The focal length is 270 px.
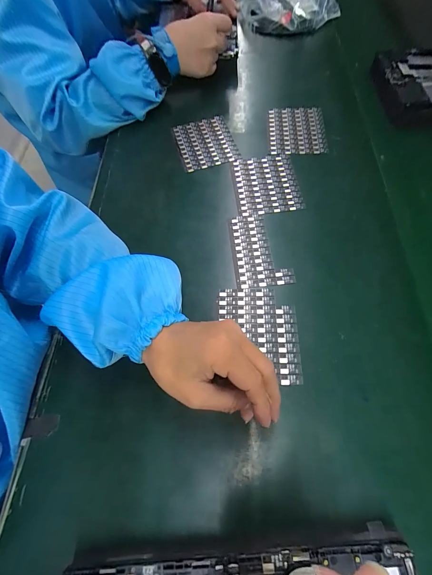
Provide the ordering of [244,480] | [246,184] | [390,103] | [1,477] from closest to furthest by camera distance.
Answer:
[244,480] → [1,477] → [246,184] → [390,103]

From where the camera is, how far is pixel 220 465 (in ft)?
0.806

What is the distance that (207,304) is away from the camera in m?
0.300

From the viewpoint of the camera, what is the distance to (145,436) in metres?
0.257

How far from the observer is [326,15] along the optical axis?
554mm

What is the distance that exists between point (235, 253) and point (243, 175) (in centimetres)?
12.7

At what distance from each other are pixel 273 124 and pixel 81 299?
0.391m

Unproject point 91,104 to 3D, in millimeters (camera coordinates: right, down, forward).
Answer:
(-188, -277, 415)

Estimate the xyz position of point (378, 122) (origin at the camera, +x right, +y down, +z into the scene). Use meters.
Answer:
(0.244, -0.249, 0.415)

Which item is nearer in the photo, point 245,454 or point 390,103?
point 245,454

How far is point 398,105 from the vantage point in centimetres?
41.0

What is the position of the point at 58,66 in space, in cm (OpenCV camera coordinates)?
(-22.9, -32.3, 40.1)

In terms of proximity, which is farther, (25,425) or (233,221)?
(233,221)

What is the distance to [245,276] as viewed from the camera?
0.311 m

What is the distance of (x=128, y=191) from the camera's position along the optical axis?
38.1 cm

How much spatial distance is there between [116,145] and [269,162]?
242 millimetres

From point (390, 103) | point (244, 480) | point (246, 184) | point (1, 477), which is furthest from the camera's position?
point (390, 103)

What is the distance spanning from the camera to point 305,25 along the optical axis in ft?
1.839

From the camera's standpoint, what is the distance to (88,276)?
24.6cm

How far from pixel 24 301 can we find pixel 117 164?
242mm

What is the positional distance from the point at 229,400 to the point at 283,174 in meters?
0.302

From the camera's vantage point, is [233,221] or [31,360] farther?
[233,221]

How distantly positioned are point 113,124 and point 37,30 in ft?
0.465
